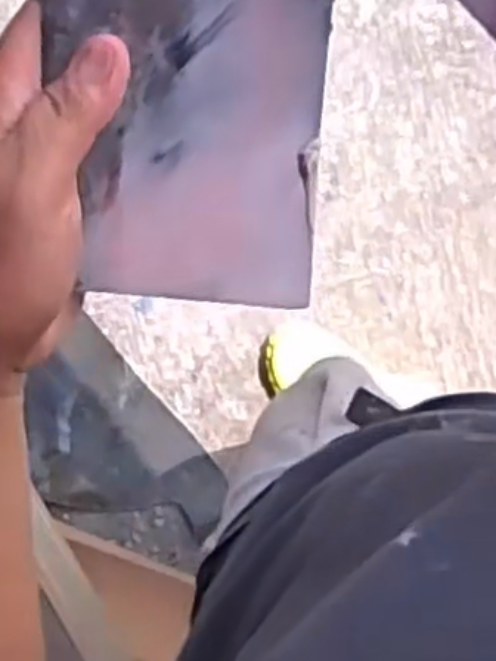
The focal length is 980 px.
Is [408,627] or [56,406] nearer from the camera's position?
[408,627]

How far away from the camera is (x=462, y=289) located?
4.796 feet

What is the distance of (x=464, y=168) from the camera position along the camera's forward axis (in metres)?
1.455

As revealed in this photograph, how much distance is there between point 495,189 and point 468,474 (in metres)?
1.104

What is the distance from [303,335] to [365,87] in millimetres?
374

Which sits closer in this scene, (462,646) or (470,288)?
(462,646)

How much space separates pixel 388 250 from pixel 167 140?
1145 millimetres

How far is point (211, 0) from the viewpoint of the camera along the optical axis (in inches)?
12.97

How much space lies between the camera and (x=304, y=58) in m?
0.339

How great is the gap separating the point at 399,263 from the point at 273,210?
1130mm

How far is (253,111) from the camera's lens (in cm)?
34.2

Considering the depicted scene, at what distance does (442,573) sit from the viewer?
35.4 cm

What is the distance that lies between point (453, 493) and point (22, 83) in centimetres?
23.1

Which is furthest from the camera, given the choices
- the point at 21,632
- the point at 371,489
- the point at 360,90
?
the point at 360,90

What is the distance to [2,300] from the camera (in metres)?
0.313

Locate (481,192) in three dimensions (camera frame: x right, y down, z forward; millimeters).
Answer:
(340, -202, 1457)

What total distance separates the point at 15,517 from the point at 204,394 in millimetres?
1155

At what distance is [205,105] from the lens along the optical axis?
0.340 m

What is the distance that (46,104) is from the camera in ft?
1.024

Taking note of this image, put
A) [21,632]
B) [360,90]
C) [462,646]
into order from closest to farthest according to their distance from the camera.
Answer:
[462,646], [21,632], [360,90]

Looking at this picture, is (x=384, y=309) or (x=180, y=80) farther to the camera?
(x=384, y=309)

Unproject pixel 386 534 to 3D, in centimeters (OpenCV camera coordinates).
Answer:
(5.3, 7.9, 38.0)

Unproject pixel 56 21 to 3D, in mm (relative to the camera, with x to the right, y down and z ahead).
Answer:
(-63, -102, 320)
